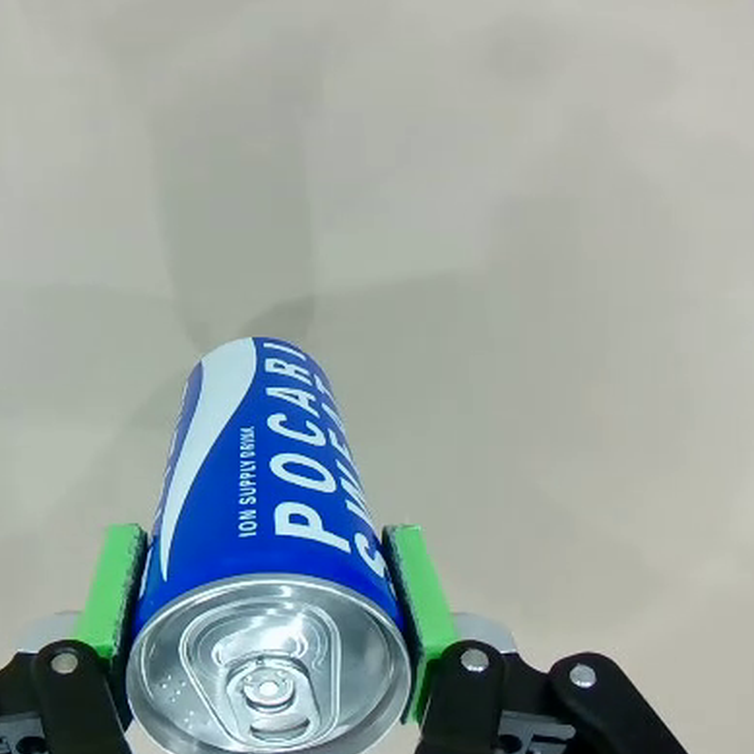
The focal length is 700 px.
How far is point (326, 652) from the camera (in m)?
0.111
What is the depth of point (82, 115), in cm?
23.2
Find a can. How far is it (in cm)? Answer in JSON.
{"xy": [268, 656], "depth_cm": 11.0}
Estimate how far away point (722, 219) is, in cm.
25.0
